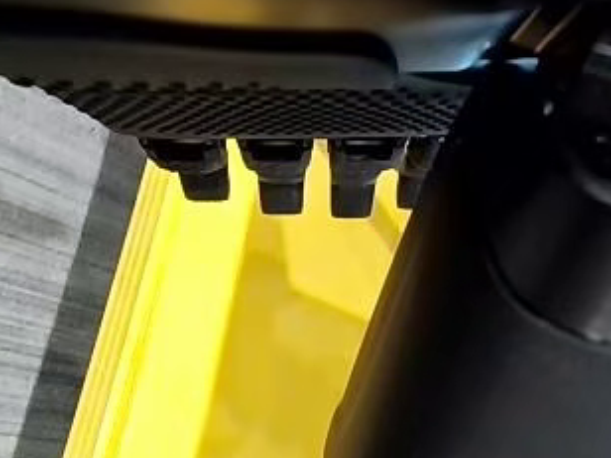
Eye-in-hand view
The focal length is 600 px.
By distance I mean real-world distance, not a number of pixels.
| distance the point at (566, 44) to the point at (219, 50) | 3.6 cm |
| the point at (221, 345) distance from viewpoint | 53.0 cm |
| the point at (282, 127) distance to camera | 9.7 cm |
